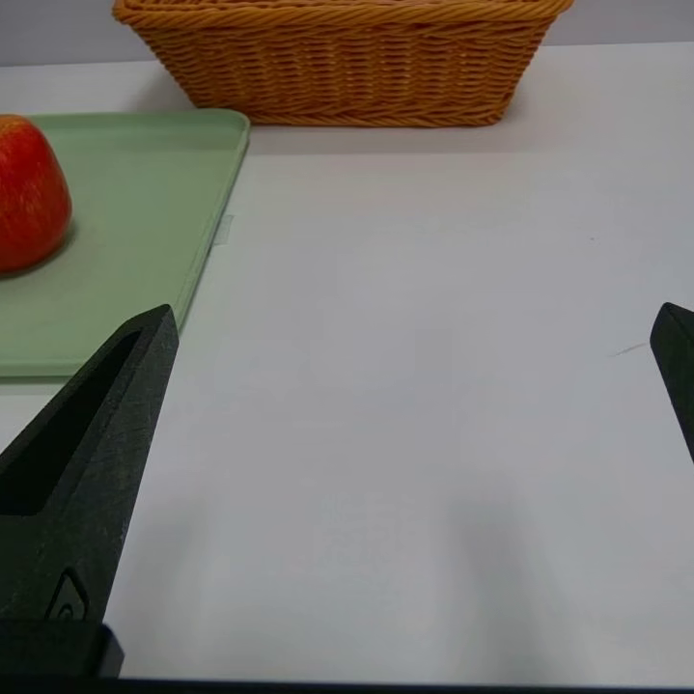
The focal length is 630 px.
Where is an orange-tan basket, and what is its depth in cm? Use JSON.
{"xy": [291, 61], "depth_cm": 40.7}
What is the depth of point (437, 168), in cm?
39.5
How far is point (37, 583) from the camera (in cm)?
6.6
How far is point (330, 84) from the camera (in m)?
0.422
